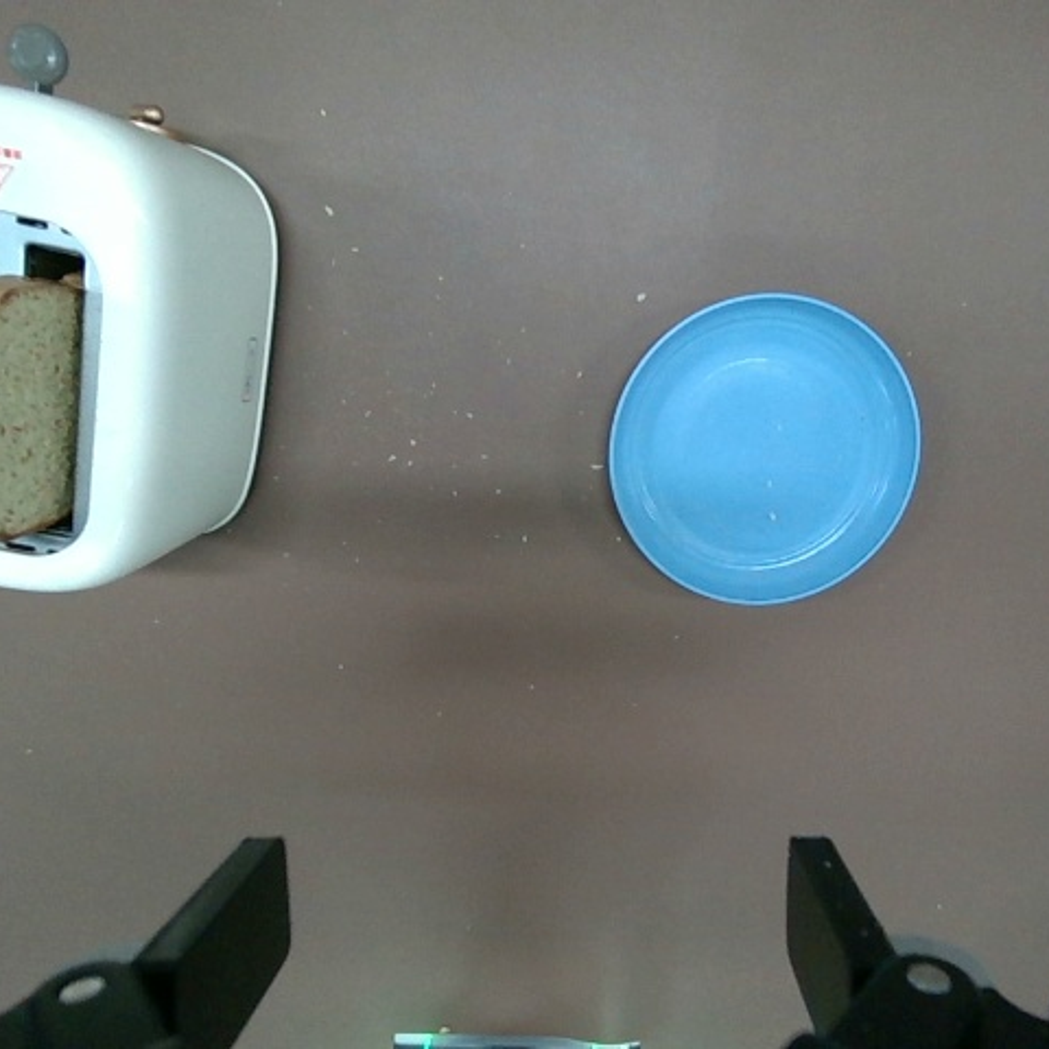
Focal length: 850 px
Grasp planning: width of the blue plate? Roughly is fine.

8in

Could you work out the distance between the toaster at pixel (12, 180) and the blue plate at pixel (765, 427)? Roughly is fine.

16in

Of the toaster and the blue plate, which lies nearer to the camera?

The toaster

